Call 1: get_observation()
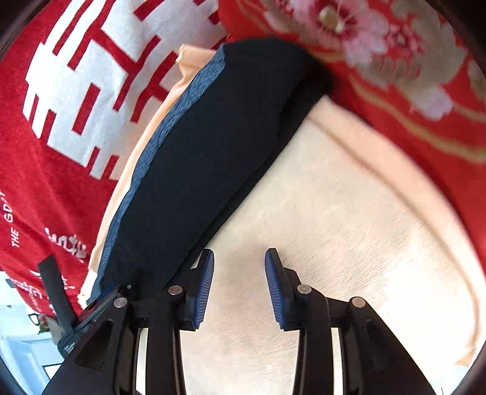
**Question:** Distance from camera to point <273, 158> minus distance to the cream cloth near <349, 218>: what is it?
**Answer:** 36mm

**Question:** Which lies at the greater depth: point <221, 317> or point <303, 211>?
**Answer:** Point <221, 317>

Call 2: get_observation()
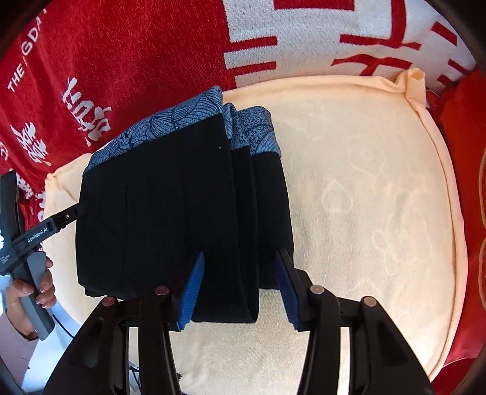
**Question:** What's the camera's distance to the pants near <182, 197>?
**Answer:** 139mm

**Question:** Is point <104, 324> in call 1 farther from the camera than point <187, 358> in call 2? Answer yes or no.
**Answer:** No

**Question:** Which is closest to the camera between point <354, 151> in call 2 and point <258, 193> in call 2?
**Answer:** Point <258, 193> in call 2

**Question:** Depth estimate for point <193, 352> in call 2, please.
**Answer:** 159mm

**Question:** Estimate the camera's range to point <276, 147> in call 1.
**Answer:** 158mm

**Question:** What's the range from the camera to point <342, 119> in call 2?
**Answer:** 164mm

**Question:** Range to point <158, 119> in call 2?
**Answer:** 153mm

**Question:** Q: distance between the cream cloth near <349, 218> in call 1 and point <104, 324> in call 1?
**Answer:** 164mm

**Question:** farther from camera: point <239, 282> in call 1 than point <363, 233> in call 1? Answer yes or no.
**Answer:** Yes

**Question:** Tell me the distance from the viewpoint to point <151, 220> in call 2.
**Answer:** 146mm

